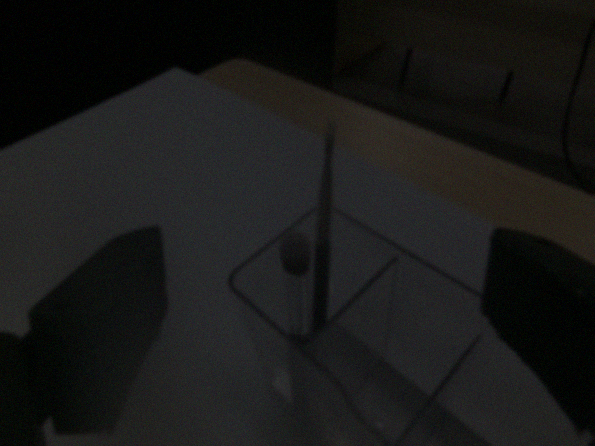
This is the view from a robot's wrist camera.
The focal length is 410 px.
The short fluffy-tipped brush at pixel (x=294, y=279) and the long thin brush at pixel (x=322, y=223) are 7.2 cm apart.
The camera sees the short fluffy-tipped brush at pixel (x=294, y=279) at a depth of 11.4 cm.
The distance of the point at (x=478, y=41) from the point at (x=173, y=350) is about 136.4 cm.
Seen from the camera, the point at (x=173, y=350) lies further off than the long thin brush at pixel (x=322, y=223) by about 7.1 cm.
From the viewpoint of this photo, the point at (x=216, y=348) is 25.2 cm away.
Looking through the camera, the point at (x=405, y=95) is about 169.2 cm away.
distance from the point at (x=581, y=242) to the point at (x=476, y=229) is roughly 8.3 cm
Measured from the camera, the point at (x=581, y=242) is 30.7 cm away.
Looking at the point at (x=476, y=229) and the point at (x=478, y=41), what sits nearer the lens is the point at (x=476, y=229).
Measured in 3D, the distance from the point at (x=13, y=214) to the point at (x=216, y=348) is 25.3 cm.
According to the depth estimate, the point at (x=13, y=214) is 36.3 cm from the camera.
